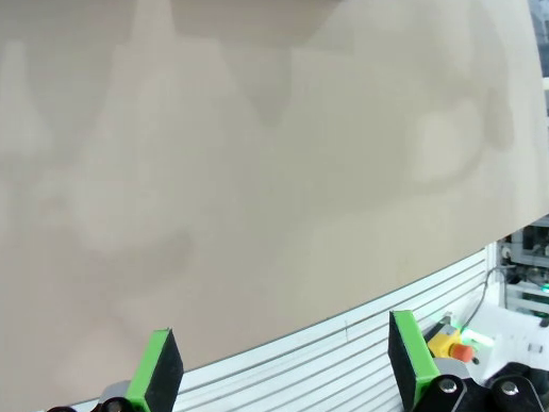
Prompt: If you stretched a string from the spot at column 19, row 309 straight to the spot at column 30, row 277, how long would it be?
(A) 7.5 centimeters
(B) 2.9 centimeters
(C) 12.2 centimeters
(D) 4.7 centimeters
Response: (B) 2.9 centimeters

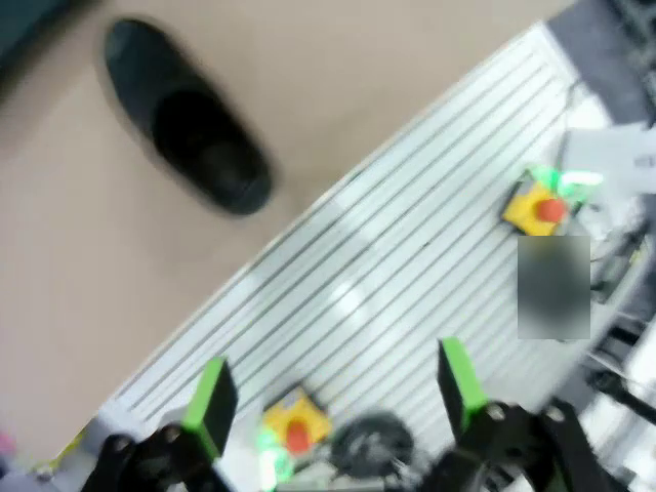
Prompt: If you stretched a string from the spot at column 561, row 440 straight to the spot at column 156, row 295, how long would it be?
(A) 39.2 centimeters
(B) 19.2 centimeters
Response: (A) 39.2 centimeters

